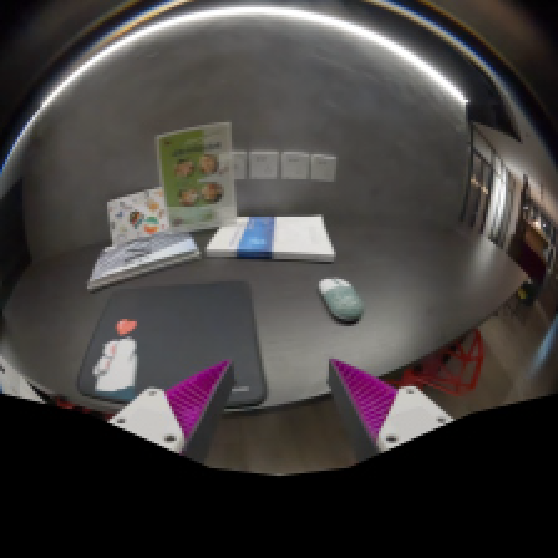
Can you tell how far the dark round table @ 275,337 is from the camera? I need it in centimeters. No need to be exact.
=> Around 31 centimeters.
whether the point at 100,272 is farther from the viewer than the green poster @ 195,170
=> No
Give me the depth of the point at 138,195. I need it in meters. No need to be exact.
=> The depth is 0.50 meters.
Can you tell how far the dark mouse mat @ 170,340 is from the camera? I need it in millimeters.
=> Roughly 288 millimeters from the viewpoint.
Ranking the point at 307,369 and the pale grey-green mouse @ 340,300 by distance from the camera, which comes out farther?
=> The pale grey-green mouse @ 340,300 lies farther out.
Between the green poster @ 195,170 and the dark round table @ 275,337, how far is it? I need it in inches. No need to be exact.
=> About 19 inches, straight-line.
